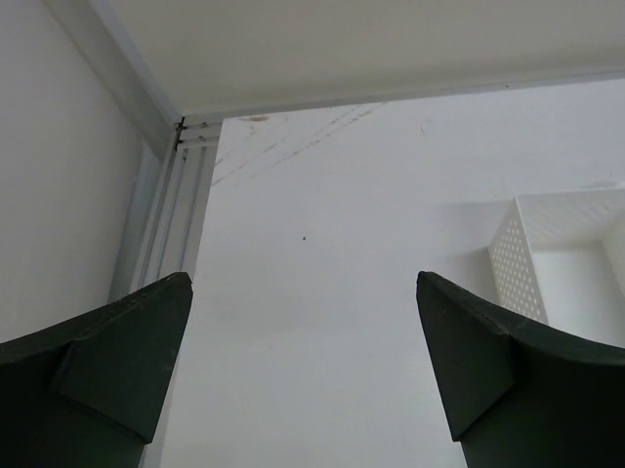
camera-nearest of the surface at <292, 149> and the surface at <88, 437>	surface at <88, 437>
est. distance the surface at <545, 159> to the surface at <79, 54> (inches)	24.5
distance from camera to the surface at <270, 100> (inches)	23.4
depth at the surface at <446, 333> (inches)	4.5
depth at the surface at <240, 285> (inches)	17.4
